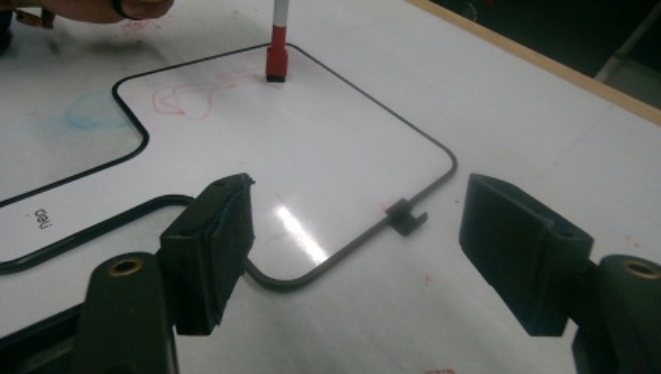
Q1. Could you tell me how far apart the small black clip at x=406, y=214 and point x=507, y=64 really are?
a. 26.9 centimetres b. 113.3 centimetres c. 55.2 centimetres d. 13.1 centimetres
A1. a

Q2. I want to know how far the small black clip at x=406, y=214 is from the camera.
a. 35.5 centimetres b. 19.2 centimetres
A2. b

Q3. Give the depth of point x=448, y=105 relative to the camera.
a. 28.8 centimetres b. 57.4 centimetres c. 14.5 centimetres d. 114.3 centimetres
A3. a

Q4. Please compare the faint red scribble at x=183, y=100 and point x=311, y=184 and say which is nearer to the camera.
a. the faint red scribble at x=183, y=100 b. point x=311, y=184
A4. b

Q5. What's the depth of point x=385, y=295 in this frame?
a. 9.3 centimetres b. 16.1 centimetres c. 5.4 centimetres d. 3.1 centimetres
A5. b

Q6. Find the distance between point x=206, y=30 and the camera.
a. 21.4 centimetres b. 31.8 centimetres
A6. b

